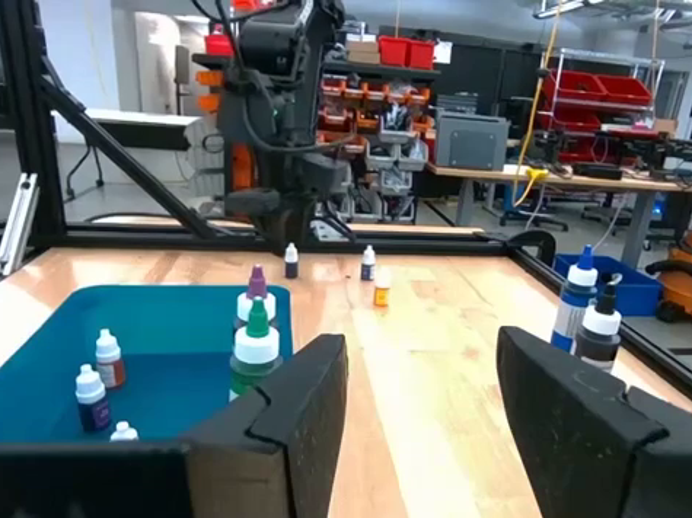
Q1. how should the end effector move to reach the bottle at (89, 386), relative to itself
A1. My fingers reach the bottle at (89, 386) once I move 8.3 inches left, 5.5 inches down and 7.1 inches forward.

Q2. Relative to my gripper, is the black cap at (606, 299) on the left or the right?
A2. Relative to the gripper, the black cap at (606, 299) is on the right.

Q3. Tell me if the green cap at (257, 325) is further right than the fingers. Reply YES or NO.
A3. NO

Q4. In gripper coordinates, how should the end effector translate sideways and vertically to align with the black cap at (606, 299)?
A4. To center the black cap at (606, 299) on the tool axis, the gripper moves 6.9 inches right and 4.1 inches down.

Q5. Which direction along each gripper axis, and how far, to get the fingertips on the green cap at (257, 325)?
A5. The hand-frame displacement from the fingertips to the green cap at (257, 325) is 3.4 inches left, 3.3 inches down and 6.6 inches forward.

